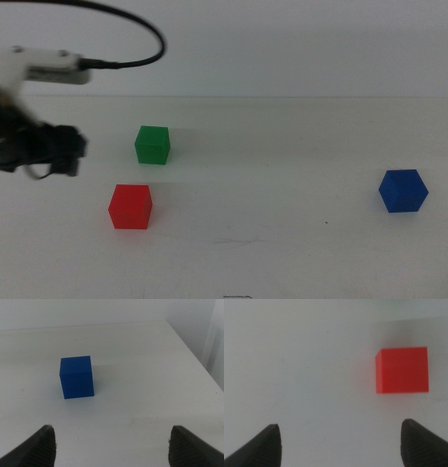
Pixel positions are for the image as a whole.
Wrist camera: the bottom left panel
The straight-line distance between the blue cube @ (76, 377) and pixel (103, 396) is 0.060 m.
The distance from the camera to the blue cube @ (76, 377) is 0.326 m.
Behind pixel (212, 393), at a greater camera distance, sits pixel (110, 369), by 0.068 m.
